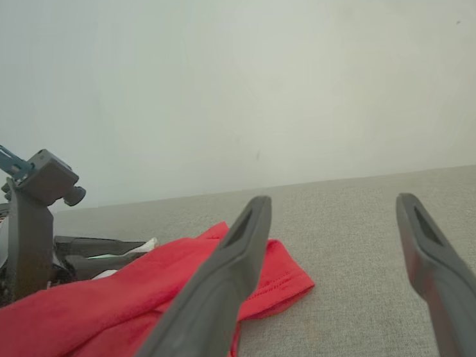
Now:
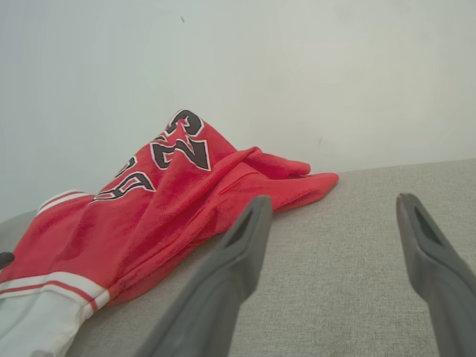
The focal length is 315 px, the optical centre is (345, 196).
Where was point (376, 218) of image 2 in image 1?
[301, 228]
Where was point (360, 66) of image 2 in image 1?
[294, 85]
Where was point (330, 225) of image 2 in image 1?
hidden
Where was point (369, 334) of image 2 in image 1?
[283, 331]
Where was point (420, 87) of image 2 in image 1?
[349, 108]
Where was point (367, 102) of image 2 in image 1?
[301, 119]
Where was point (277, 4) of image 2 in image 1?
[212, 22]
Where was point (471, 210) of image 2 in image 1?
[383, 220]
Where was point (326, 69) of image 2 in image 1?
[261, 86]
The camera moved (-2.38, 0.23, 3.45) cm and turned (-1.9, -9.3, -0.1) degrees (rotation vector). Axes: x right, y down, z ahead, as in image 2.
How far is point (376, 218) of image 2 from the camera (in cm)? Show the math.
In image 1: (301, 228)
Lens distortion: small
Corrected for the turn = (301, 228) rotated by (1.9, 9.3, 0.1) degrees = (352, 217)
Parallax in x = 352 - 376 = -24 px
Pixels from centre = 352 - 345 = 7 px
Depth = (focal length * move right - pixels from centre * move ahead) / parallax = (315 * (-2.38) - 7 * 3.45) / (-24) = (-749.7 - 24.15) / (-24) = -773.85 / (-24) = 32.2 cm
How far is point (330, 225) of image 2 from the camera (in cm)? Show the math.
In image 1: hidden, so can't triangulate
Estimated depth ≈ 32.1 cm
